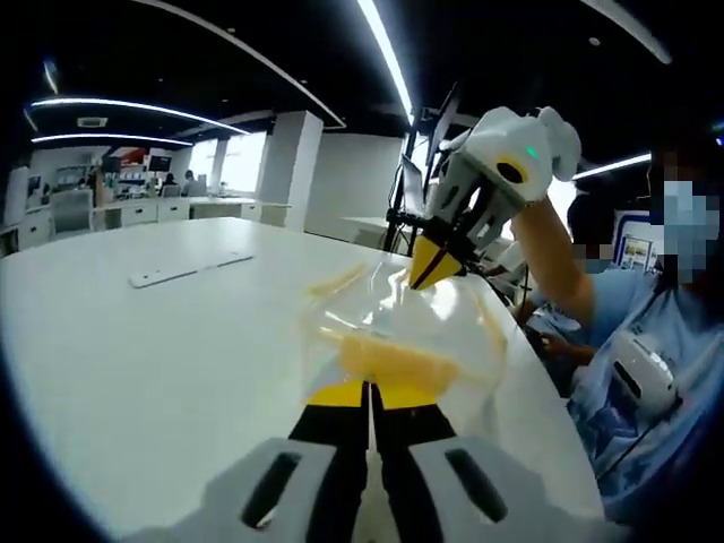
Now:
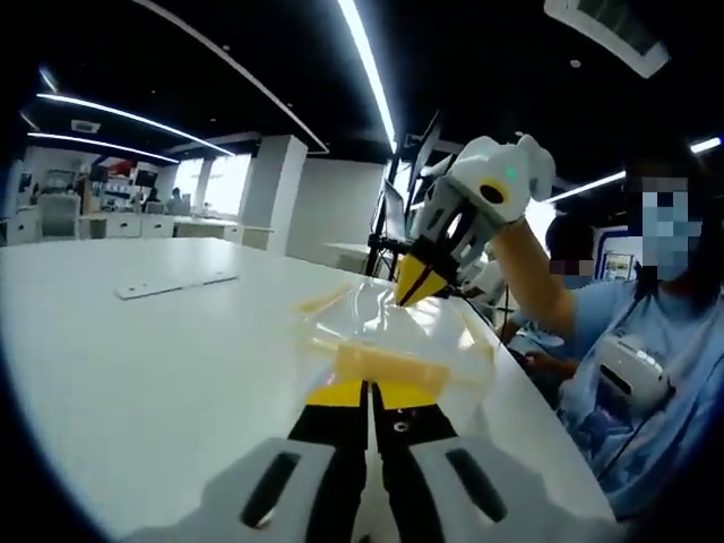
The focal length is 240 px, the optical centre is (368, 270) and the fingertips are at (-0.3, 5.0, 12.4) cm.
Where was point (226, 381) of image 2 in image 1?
[233, 371]
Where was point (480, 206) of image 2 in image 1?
[498, 184]
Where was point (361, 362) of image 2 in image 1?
[367, 354]
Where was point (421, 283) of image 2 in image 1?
[435, 266]
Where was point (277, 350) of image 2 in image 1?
[287, 335]
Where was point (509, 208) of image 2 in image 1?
[529, 188]
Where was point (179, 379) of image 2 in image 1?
[187, 369]
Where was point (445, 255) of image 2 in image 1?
[460, 236]
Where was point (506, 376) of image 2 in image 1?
[518, 364]
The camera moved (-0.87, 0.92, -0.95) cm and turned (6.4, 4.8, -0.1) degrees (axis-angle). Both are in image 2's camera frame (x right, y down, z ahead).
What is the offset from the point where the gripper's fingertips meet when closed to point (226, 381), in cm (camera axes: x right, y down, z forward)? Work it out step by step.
Same point in image 1: (233, 371)
Lens distortion: too large to triangulate
Depth ≈ 16.6 cm
Right of the camera ≈ -12.4 cm
Down from the camera ≈ 9.7 cm
Offset = (right, down, depth) - fingertips = (-12.4, 9.7, 16.6) - (-0.3, 5.0, 12.4) = (-12.1, 4.7, 4.2) cm
Would the fingertips close on that exact spot? no
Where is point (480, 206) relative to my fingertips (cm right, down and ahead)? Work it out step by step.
Same point in image 1: (498, 184)
Lens distortion: too large to triangulate
Depth ≈ 20.5 cm
Right of the camera ≈ 10.7 cm
Down from the camera ≈ -6.1 cm
Offset = (right, down, depth) - fingertips = (10.7, -6.1, 20.5) - (-0.3, 5.0, 12.4) = (11.0, -11.1, 8.1) cm
Would the fingertips close on that exact spot? no
